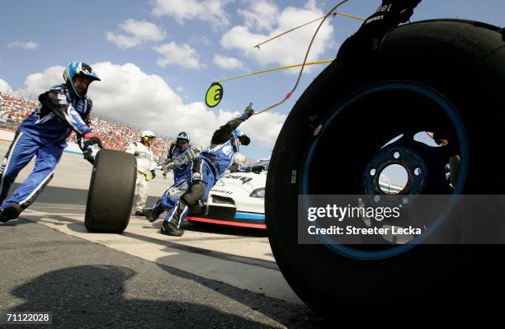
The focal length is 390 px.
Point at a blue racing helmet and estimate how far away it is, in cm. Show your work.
Pixel: (78, 71)
Edge pixels: (63, 77), (95, 72)
Size in the image = √((95 − 63)² + (77 − 72)²) = 32 px
Real size ≈ 29.8 cm
Distance = focal length × real size ÷ size in the image = 390 × 29.8 ÷ 32 = 363.2 cm
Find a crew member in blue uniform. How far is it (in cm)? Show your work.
Pixel: (207, 170)
Edge pixels: (166, 234), (250, 107)
Size in the image = √((250 − 166)² + (234 − 107)²) = 152 px
Real size ≈ 176.7 cm
Distance = focal length × real size ÷ size in the image = 390 × 176.7 ÷ 152 = 453.4 cm
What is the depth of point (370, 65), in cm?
166.2
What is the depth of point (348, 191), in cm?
193.1
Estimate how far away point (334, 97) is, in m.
1.757
